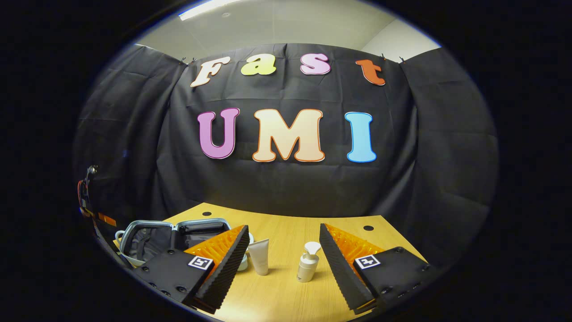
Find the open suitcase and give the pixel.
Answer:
(152, 237)

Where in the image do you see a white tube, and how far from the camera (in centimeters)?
(259, 256), 28.3 centimeters

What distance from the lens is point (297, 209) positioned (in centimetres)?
74.0

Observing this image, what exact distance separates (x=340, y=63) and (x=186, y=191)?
58.73 inches

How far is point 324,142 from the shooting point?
69.6 cm

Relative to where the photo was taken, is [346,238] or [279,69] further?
[279,69]

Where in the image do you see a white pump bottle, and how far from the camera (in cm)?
[308, 267], 25.0 cm

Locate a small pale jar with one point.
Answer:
[243, 263]

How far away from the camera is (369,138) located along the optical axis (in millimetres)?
656

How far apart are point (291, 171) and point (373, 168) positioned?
44.1 centimetres

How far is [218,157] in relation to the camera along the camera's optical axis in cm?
74.0

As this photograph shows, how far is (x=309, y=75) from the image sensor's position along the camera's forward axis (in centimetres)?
73.8

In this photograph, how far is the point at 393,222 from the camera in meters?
0.654

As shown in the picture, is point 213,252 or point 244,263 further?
point 244,263

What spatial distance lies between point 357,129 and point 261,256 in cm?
75.3

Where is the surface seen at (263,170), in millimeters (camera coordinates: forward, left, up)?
(732, 115, -25)

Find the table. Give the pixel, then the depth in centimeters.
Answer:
[286, 223], 66.1 centimeters

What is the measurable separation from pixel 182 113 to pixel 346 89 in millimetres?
1137

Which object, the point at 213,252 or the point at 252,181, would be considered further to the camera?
the point at 252,181

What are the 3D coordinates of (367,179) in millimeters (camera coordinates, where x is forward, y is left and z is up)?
(664, -431, -80)

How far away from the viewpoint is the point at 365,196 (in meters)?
0.679

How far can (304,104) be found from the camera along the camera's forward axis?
0.729m
